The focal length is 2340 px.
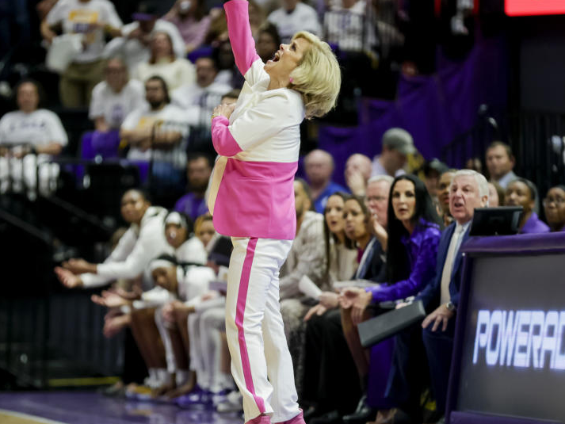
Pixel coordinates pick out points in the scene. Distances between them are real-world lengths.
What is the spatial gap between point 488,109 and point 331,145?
4.04 metres

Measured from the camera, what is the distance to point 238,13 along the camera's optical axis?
11.2m

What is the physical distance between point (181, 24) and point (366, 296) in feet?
56.8

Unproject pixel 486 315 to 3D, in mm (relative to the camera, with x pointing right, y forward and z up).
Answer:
(1146, 13132, -578)

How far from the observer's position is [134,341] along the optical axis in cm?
2212

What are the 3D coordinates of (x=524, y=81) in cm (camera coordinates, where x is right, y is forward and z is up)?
(263, 2542, 142)

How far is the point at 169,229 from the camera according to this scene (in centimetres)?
2042

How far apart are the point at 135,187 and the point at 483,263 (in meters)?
12.5

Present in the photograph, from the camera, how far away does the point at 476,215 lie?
13429 mm

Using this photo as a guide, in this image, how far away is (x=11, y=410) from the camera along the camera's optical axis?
1778cm

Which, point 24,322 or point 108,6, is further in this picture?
point 108,6

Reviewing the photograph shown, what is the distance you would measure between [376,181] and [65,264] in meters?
5.81

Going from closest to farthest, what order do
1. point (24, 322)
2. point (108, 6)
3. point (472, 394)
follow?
point (472, 394) → point (24, 322) → point (108, 6)

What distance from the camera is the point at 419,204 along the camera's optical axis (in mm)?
15132

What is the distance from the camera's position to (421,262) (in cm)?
1497

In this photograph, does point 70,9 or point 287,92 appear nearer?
point 287,92

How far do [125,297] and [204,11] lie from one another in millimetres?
12096

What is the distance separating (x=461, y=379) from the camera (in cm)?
1338

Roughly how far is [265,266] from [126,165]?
1509 centimetres

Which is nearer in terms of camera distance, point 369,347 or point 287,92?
point 287,92

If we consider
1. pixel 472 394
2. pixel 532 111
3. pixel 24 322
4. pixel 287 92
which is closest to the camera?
pixel 287 92

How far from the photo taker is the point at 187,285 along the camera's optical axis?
19703 mm

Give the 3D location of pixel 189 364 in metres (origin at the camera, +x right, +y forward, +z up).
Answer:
(-0.79, 19.97, -1.30)
